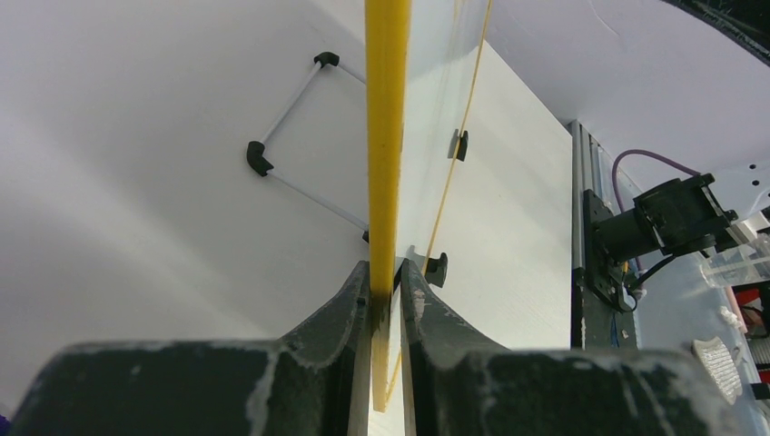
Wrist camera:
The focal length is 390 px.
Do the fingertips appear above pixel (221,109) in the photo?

no

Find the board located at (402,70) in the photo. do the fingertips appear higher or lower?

lower

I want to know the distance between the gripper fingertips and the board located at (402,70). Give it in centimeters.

9.6

